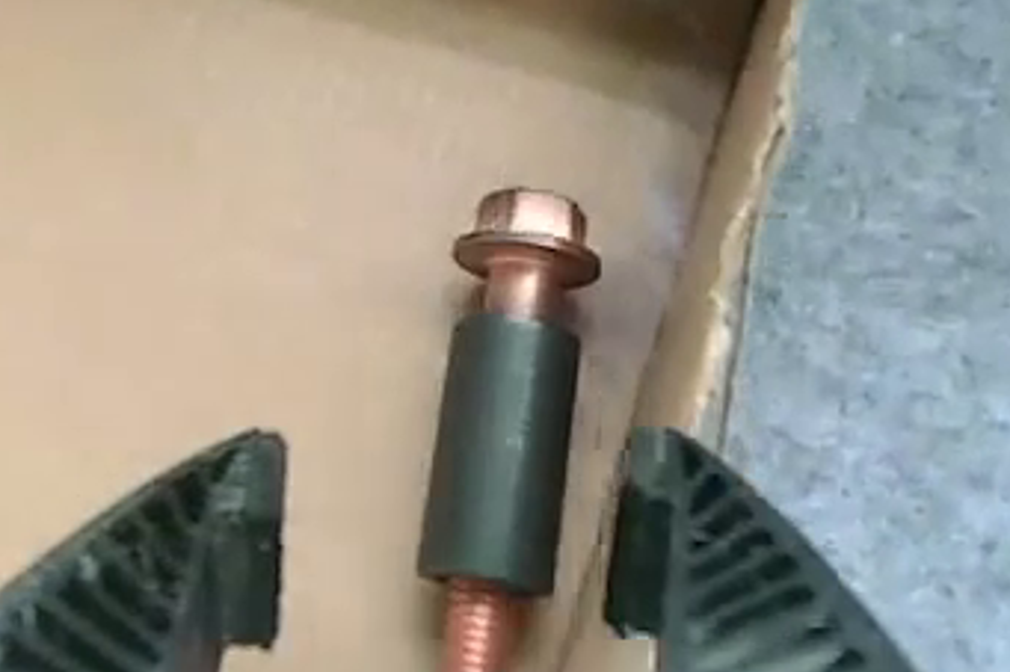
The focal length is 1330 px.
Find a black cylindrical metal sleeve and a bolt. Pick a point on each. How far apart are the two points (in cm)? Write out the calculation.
Black cylindrical metal sleeve: pixel (499, 463), depth ≈ 17.2 cm
Bolt: pixel (531, 256), depth ≈ 18.4 cm
Offset in the image plane ≈ 2.7 cm
Depth offset = 18.4 − 17.2 = 1.2 cm
Straight-line distance = √(offset in the image plane² + depth offset²) = √(2.7² + 1.2²) = 3.0 cm
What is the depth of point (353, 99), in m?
0.21
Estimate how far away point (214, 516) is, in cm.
11.1
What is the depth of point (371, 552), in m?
0.18
